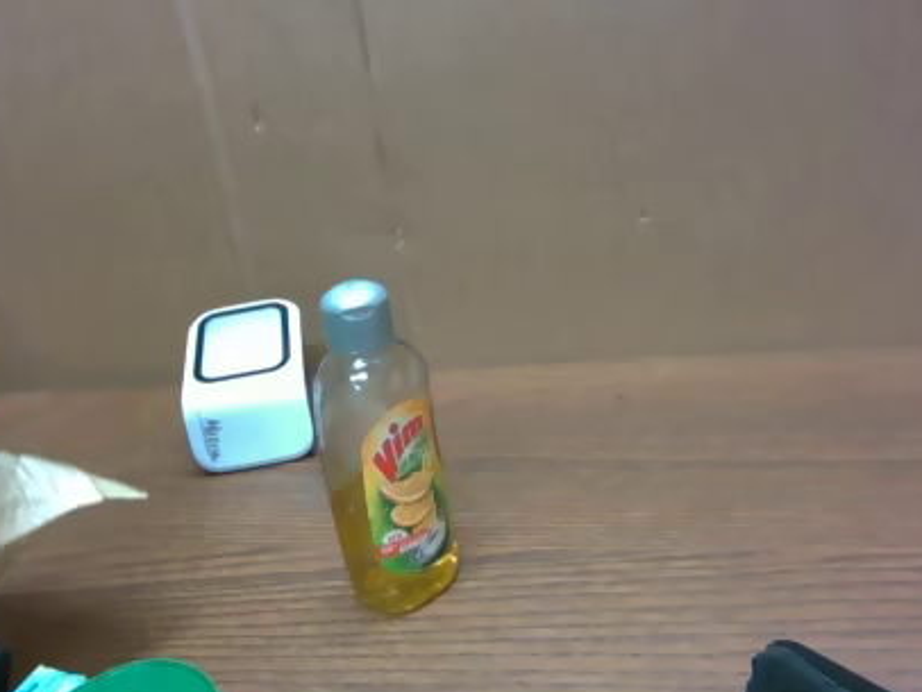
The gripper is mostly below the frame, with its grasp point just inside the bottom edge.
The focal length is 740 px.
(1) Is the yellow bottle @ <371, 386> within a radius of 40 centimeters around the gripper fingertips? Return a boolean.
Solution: True
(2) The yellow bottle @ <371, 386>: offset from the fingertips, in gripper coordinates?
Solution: Left: 1.3 centimeters, down: 5.8 centimeters, forward: 23.2 centimeters
